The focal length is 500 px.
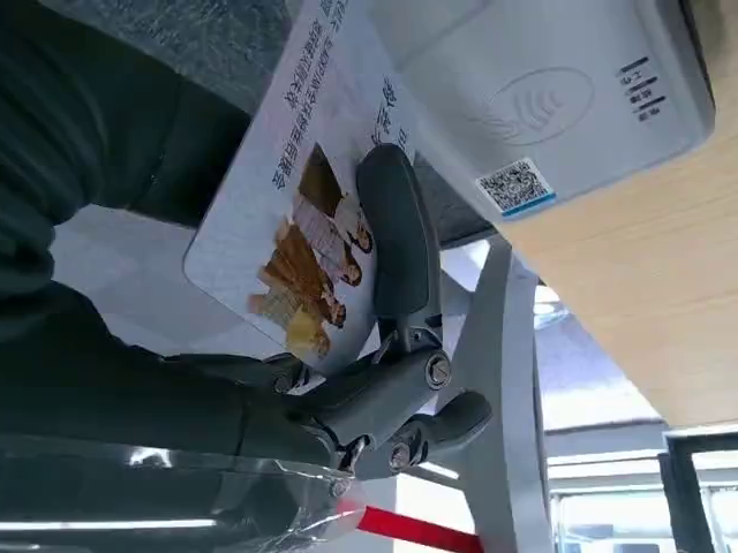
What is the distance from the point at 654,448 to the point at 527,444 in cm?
206.7

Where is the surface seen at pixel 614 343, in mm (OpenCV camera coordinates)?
(179, 49, 351)

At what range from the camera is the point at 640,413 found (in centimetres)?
273.5

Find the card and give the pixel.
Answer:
(294, 230)

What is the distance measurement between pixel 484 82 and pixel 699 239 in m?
0.168

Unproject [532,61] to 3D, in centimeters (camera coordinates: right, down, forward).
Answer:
(4.5, -6.0, 13.5)

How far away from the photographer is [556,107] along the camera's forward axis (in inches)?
5.77

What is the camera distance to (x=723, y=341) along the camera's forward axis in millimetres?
334

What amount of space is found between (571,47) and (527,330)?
1.400 meters

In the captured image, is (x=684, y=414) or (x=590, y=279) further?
(x=684, y=414)

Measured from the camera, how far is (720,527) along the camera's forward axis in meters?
2.812

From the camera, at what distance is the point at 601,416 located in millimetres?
2847

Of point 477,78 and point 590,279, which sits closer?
point 477,78

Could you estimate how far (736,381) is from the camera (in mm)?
399

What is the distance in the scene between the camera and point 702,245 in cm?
24.3

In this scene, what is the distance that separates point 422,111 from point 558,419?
3.177m

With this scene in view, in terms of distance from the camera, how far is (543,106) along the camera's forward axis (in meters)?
0.147
